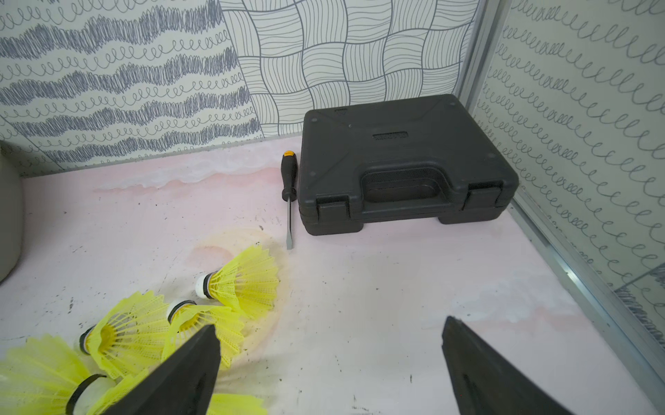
**Towing the screwdriver at (289, 165) and the yellow-green shuttlecock at (241, 286) away from the lens together, is the yellow-green shuttlecock at (241, 286) the trailing one? Answer in JSON.**
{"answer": "yes"}

**If the only one of the yellow-green shuttlecock at (241, 286) and the screwdriver at (289, 165) left unmoved is the one nearest the lens, is the yellow-green shuttlecock at (241, 286) left unmoved? Answer in JSON.**
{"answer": "yes"}

**If the image is revealed gradually from the bottom up, which of the yellow-green shuttlecock at (241, 286) or the screwdriver at (289, 165) appears last? Answer in JSON.**
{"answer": "the screwdriver"}

